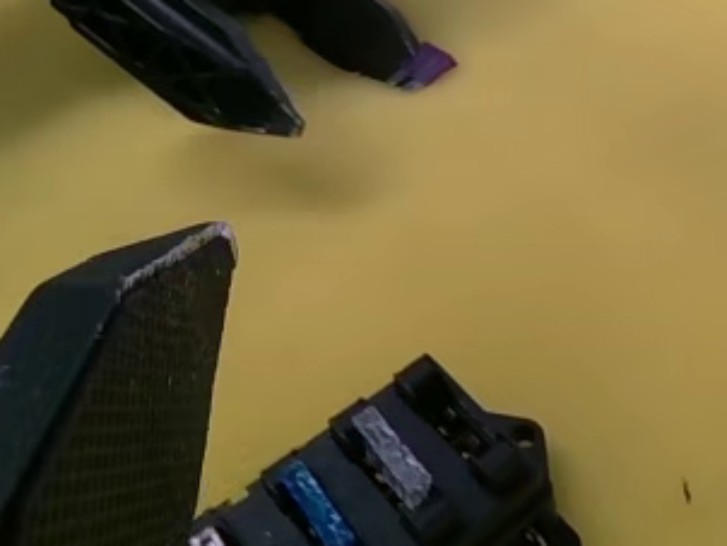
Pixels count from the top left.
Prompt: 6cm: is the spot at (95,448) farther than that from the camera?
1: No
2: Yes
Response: 2

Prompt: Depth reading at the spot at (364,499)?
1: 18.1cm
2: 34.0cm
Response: 1

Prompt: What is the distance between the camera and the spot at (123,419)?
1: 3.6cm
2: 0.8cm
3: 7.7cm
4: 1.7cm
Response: 3

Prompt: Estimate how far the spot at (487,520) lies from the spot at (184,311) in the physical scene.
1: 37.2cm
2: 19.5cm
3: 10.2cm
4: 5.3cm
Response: 3

